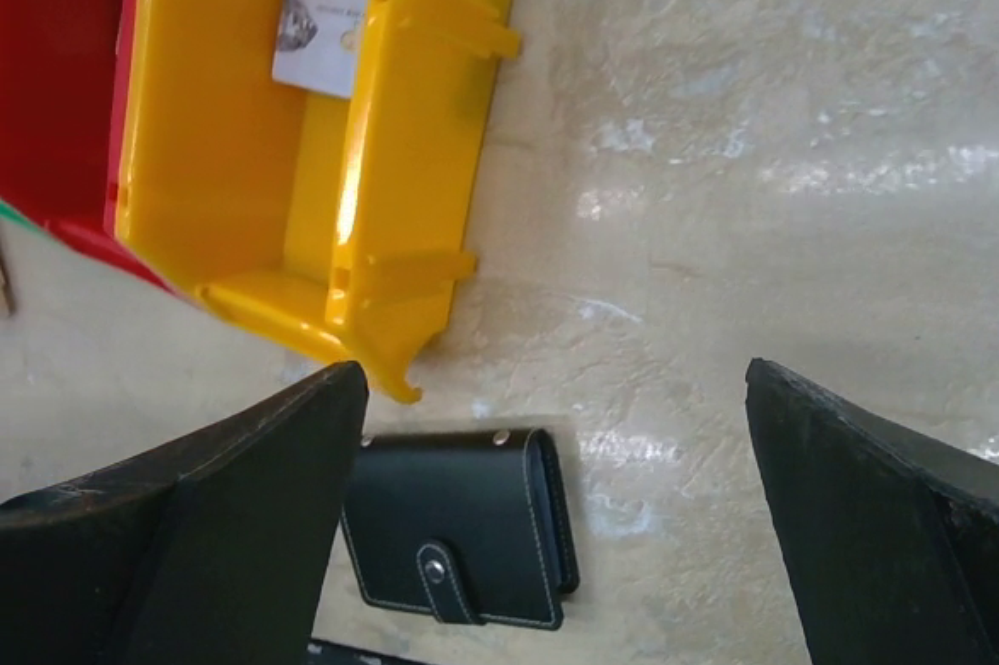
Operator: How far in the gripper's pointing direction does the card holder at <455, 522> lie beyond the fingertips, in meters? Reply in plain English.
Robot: Looks like 0.022 m.
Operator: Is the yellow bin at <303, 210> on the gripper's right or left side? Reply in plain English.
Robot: Left.
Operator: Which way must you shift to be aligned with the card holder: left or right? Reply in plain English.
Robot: Left!
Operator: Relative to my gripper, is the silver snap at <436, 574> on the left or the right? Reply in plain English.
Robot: I'd say left.
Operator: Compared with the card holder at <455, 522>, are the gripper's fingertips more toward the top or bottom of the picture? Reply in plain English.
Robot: The gripper's fingertips are nearer the top of the picture than the card holder at <455, 522>.
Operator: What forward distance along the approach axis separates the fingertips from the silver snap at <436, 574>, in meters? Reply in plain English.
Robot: About 0.006 m, forward only.
